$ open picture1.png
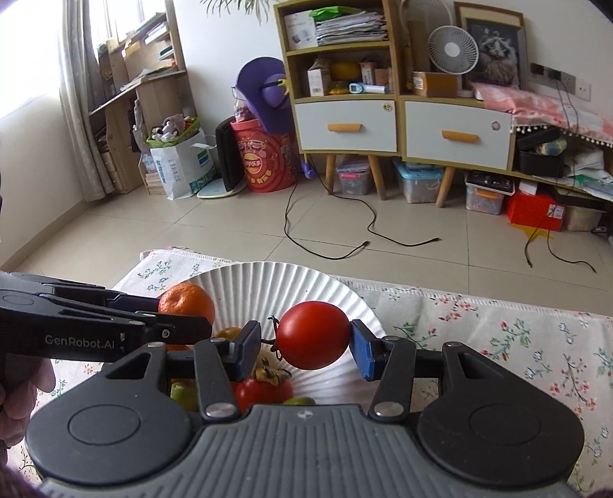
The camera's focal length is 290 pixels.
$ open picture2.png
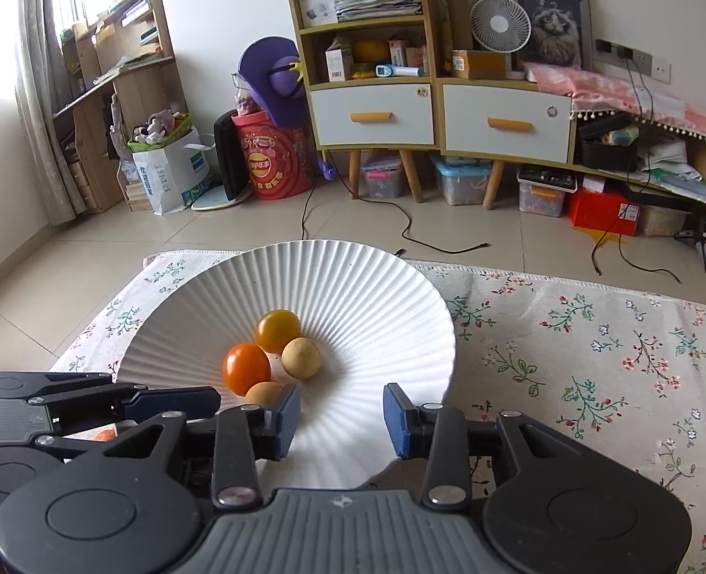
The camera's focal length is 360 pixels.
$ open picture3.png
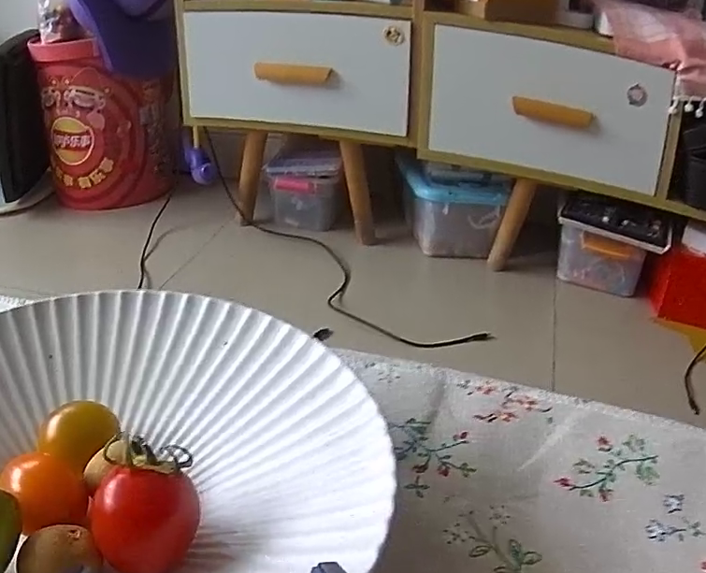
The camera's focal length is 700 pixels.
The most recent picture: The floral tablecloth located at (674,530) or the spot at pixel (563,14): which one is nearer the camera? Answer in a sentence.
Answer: The floral tablecloth located at (674,530) is closest.
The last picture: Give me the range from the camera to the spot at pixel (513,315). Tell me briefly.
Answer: Roughly 1012 mm from the viewpoint.
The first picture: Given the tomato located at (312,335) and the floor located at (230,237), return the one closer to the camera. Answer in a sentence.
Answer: The tomato is nearer.
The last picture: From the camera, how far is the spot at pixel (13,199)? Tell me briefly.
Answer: About 1229 mm.
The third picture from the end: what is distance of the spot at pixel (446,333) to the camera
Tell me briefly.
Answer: 192 mm, roughly.
